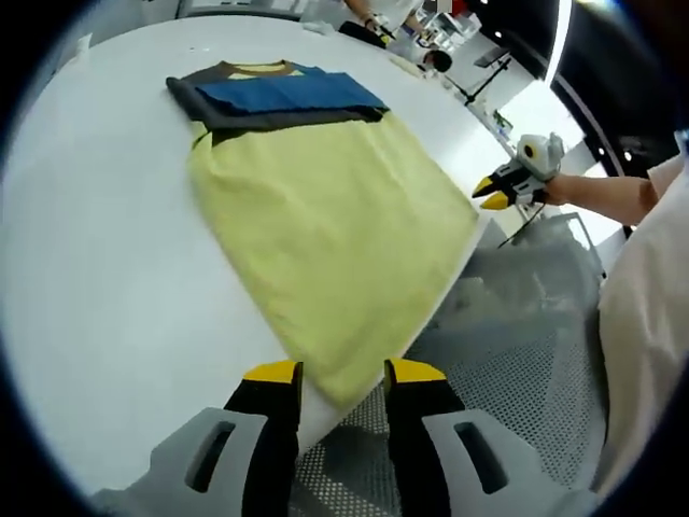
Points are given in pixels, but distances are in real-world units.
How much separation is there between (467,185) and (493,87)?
18.328ft

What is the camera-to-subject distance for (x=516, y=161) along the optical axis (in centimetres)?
30.6

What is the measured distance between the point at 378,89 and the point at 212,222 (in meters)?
0.49

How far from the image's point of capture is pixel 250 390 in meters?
0.07

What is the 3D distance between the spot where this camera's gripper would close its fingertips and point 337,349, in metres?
0.02

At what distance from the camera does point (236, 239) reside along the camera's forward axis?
0.14 metres

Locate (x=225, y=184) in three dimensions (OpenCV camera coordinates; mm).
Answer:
(-90, -54, 144)

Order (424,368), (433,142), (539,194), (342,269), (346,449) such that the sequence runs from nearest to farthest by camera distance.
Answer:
(424,368)
(346,449)
(342,269)
(539,194)
(433,142)

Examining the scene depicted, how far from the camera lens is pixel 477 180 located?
45.0 cm

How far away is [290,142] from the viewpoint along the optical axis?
20.1 cm

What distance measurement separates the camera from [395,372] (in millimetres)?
89

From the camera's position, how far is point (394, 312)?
180 millimetres

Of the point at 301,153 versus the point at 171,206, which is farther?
the point at 301,153

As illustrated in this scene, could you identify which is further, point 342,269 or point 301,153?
point 301,153

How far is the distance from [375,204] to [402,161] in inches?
4.56

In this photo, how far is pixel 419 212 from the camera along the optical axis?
25.3 cm

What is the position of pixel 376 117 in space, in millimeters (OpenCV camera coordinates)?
(43, -221, 312)

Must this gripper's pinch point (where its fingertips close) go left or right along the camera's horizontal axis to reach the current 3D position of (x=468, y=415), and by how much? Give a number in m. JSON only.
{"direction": "right", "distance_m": 0.041}

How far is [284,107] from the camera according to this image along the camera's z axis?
217mm

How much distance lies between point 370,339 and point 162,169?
214 mm

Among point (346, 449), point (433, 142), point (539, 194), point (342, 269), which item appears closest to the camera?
point (346, 449)

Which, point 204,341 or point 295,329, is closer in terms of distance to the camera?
point 204,341

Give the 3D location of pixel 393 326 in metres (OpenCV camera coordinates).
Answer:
(0.035, 0.055, 0.174)

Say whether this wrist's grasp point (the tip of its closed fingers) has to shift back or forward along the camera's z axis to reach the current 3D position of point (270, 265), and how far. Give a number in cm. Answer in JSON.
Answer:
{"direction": "forward", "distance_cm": 2.0}

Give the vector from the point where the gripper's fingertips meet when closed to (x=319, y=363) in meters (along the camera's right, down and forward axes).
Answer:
(-0.016, 0.017, 0.010)

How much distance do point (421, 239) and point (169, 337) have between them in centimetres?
23.7

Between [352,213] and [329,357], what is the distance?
12.1 centimetres
